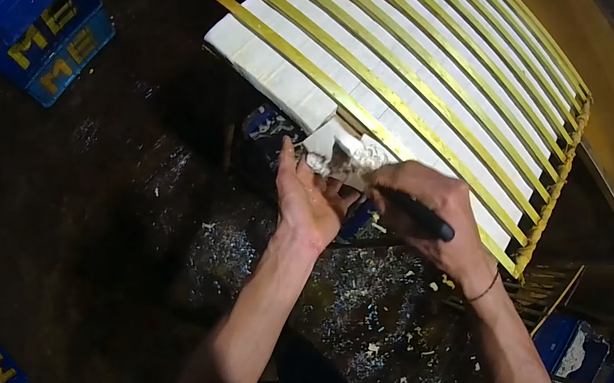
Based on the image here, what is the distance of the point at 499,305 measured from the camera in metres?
0.28

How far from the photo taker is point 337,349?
132.9 centimetres

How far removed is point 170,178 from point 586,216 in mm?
1504

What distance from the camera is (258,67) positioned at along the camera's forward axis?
1.291 feet

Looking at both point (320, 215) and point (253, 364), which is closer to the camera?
point (253, 364)

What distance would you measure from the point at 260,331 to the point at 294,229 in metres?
0.12

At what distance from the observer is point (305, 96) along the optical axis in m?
0.40

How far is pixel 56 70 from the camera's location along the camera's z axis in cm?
105.0

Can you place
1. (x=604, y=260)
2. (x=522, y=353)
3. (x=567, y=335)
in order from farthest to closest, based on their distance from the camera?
(x=567, y=335), (x=604, y=260), (x=522, y=353)

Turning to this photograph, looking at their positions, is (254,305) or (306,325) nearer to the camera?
(254,305)

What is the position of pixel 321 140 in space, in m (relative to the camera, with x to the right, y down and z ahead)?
(0.017, -0.060, 0.402)

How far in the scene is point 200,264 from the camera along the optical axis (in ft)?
4.12

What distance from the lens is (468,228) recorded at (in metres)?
0.28

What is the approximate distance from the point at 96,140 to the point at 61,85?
1.090 ft

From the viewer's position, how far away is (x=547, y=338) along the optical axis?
4.161ft

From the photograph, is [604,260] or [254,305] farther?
[604,260]

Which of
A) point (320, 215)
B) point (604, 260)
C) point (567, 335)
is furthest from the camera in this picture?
point (567, 335)

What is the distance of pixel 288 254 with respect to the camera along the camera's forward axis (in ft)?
1.18

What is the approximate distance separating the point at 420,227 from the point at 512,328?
0.15 m

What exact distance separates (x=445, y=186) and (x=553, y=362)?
5.049ft

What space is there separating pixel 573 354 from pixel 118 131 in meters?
2.40

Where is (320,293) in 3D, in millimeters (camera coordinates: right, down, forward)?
(53, 418, 1363)

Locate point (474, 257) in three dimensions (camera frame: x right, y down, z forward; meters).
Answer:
(0.156, 0.061, 0.289)
